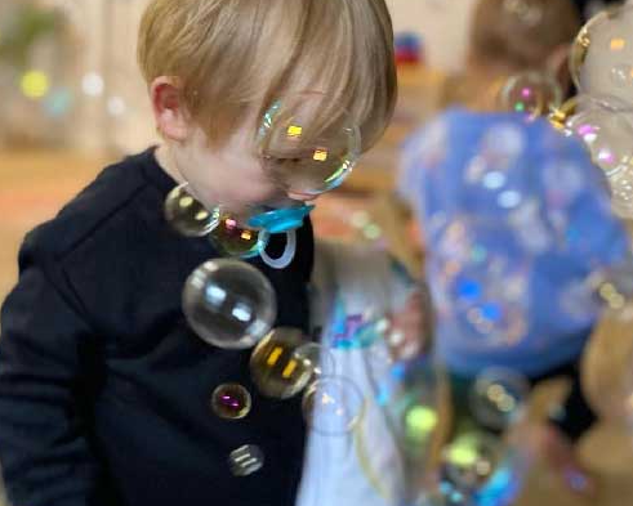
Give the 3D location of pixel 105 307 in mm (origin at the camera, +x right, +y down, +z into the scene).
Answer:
(-147, 38, 733)

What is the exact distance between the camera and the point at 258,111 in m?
0.69

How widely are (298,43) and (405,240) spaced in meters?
1.04

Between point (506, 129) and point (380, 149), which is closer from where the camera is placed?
point (506, 129)

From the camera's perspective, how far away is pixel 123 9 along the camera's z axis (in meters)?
4.20

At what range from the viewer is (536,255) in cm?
164

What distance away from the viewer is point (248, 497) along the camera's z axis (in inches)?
31.2

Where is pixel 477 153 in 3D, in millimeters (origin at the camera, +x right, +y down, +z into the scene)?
(250, -154, 1682)

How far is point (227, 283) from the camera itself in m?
0.74

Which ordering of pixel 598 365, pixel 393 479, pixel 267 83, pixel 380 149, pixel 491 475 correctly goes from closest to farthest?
pixel 267 83 → pixel 393 479 → pixel 491 475 → pixel 598 365 → pixel 380 149

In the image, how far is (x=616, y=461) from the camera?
175 cm

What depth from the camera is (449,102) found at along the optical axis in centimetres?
195

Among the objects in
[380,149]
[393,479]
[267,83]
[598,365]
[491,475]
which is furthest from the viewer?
[380,149]

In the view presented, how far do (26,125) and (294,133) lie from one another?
13.9 ft

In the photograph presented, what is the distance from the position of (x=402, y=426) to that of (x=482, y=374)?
28.4 inches

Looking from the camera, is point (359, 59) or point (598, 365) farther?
point (598, 365)

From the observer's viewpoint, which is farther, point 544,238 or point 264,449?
point 544,238

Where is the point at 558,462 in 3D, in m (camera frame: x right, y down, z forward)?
(0.38, 0.33, 1.70)

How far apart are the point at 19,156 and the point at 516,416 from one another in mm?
3355

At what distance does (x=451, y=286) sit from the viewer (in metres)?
1.64

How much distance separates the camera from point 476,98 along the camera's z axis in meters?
1.75

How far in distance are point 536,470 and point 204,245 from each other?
3.74 feet

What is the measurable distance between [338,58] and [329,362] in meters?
0.26
